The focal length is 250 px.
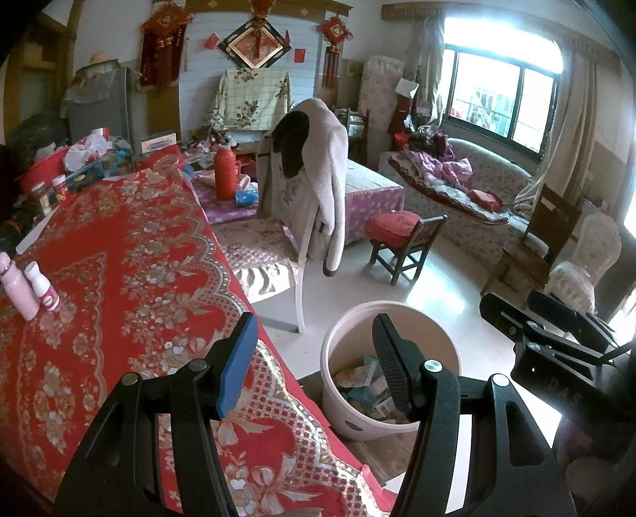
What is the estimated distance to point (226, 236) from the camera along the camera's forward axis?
100.0cm

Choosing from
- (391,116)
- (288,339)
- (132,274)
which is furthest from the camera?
(391,116)

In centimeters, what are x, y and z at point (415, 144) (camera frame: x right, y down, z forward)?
(107.4, -123.0, 225.5)

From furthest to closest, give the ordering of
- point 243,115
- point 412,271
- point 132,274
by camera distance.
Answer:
point 243,115 → point 412,271 → point 132,274

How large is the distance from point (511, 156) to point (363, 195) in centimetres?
217.0

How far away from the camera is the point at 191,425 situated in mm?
49

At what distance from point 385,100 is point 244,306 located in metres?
3.377

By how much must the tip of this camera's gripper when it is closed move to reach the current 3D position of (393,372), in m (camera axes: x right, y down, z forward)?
(0.031, 0.009, -0.046)

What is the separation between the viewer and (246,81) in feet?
6.859

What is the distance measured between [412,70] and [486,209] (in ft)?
7.029

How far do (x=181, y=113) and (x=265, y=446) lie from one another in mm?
2892

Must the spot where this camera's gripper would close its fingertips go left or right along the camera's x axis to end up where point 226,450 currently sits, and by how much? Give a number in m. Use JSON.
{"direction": "left", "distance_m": 0.101}

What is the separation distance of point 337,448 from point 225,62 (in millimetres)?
3079

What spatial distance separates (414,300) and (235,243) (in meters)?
1.133

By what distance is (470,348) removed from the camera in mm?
1177

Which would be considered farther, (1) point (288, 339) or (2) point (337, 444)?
(1) point (288, 339)

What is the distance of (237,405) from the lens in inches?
10.05

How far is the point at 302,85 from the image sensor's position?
2.553m

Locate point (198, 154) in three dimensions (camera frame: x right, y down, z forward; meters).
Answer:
(-1.162, -1.053, 2.096)

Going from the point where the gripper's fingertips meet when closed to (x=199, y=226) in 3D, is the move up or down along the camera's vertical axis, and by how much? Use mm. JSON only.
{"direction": "up", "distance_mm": 119}

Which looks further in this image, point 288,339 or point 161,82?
point 161,82

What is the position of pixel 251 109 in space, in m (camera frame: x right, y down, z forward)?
(-0.716, -1.716, 2.344)

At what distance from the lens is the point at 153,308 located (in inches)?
13.84

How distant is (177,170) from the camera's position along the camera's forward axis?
2.287ft

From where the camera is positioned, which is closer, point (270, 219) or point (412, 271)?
point (270, 219)

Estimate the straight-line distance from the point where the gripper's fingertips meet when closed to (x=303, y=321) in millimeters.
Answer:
1174

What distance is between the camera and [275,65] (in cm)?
220.2
